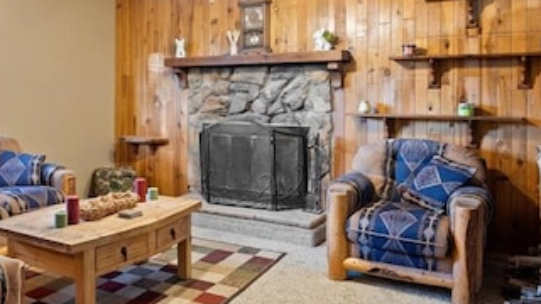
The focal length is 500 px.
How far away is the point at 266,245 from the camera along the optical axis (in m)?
4.24

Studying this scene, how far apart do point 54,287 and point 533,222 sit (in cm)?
344

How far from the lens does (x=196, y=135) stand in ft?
17.0

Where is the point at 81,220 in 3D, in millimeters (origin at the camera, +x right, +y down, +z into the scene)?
(-1081, 396, 2776)

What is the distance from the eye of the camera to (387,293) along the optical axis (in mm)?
3394

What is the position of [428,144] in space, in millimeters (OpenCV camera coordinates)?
(1102, -74, 3909)

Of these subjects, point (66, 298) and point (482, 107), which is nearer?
point (66, 298)

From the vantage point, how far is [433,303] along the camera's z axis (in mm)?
3280

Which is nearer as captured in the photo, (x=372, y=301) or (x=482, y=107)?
(x=372, y=301)

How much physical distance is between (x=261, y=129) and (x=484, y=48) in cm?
193

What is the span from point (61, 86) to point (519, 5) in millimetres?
4080

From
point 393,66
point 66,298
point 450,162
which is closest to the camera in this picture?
point 66,298

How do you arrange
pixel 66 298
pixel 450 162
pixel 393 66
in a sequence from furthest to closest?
1. pixel 393 66
2. pixel 450 162
3. pixel 66 298

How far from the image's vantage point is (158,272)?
3.43m

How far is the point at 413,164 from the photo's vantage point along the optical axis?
3.85 meters

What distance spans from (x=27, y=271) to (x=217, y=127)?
7.83 feet

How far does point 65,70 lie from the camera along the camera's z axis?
4.88 m

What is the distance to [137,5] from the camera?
5.41 m

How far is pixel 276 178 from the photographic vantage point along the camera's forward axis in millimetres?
4763

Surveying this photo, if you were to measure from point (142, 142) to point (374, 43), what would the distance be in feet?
8.49

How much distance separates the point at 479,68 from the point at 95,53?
3.73 metres

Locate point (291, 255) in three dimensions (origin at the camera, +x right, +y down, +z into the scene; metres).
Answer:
(0.13, 0.78, 4.02)

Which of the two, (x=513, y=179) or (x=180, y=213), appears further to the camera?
(x=513, y=179)
